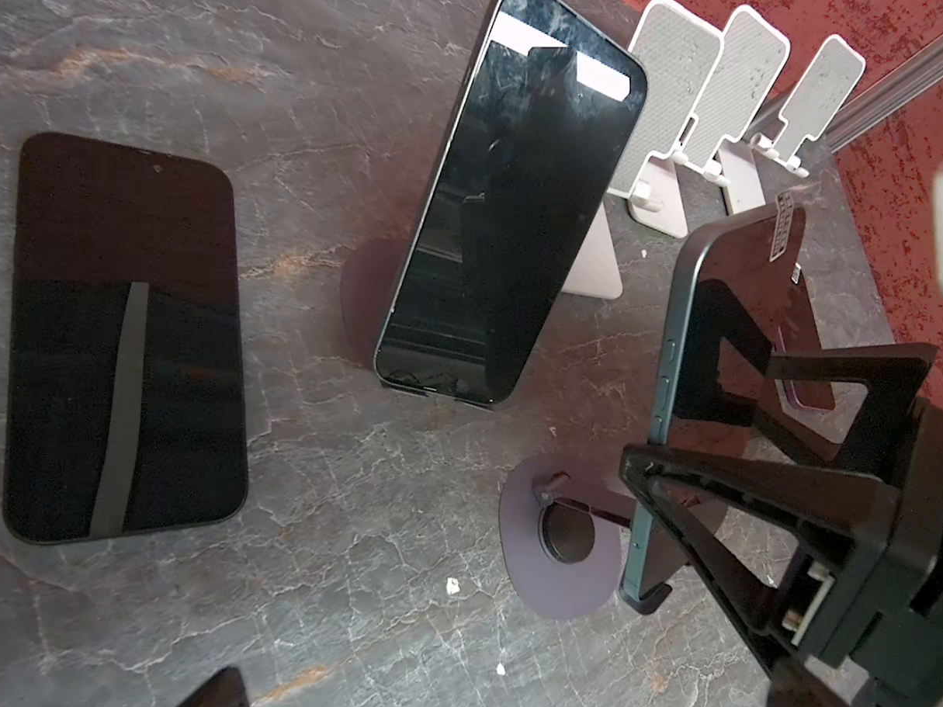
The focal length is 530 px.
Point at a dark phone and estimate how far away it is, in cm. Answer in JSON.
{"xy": [123, 382], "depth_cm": 19.5}
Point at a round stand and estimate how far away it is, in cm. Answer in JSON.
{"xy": [563, 547], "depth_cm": 28.1}
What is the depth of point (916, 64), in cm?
68.0
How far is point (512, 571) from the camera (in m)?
0.267
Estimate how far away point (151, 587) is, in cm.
18.6
